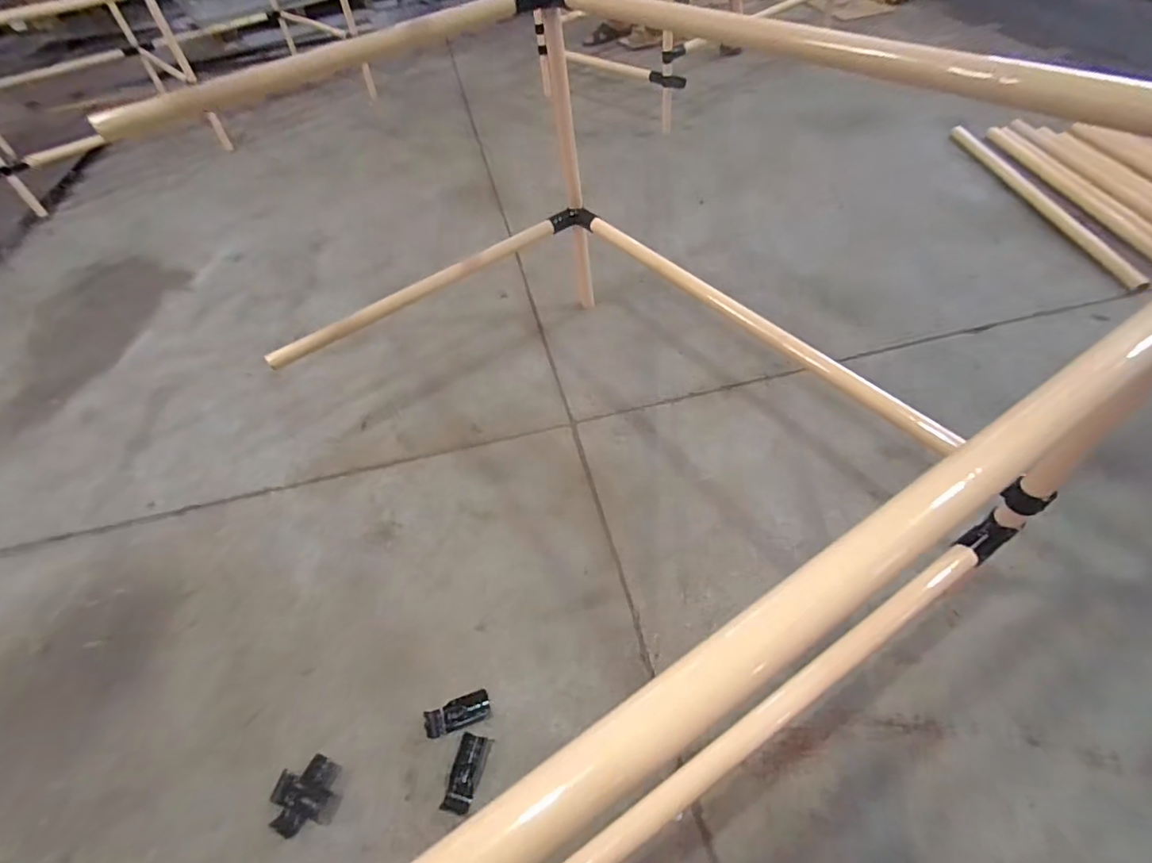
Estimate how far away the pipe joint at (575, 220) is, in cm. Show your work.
Opposite edges: (547, 220), (596, 217)
True size ~ 9.5 cm
Size in pixels = sqrt((596 - 547)**2 + (220 - 217)**2) = 49 px
Focal length ~ 530 px
Distance from the camera = focal length * true size / size in pixels = 530 * 9.5 / 49 = 102.8 cm
